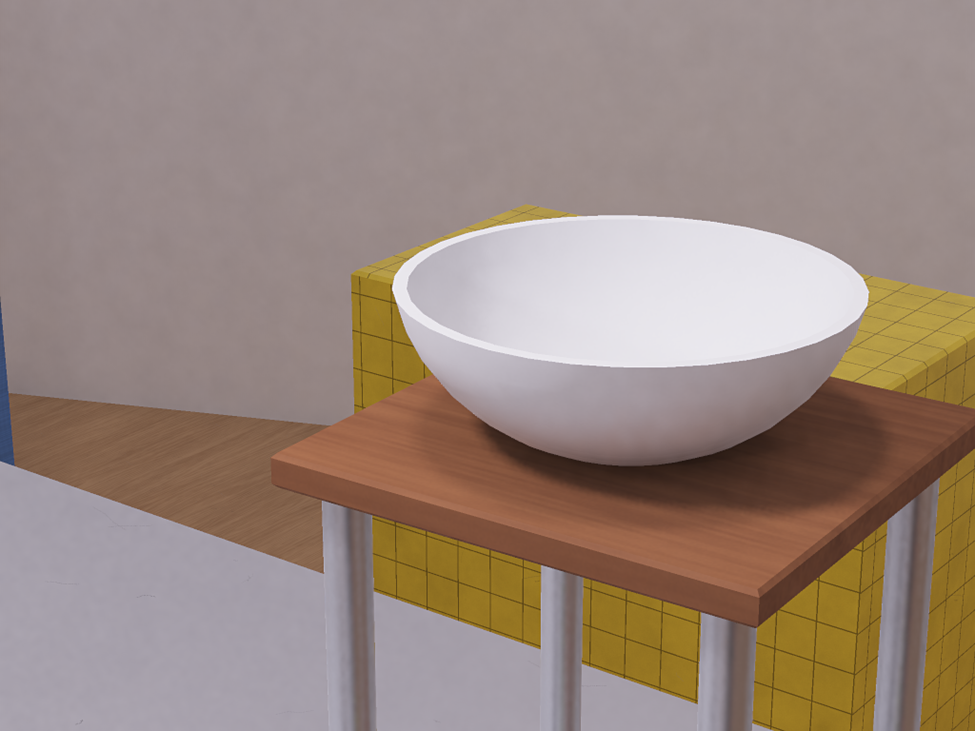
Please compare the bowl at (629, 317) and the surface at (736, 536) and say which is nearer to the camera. The surface at (736, 536)
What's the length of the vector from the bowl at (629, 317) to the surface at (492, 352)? Approx. 0.086 m
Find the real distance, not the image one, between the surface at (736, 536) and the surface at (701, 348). Approx. 0.083 m
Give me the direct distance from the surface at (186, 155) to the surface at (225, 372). Approx. 0.370 m
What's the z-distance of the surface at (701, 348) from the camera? Approx. 0.492 m
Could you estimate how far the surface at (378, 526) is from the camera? Approx. 2.230 m
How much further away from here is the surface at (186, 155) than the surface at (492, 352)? Approx. 3.039 m
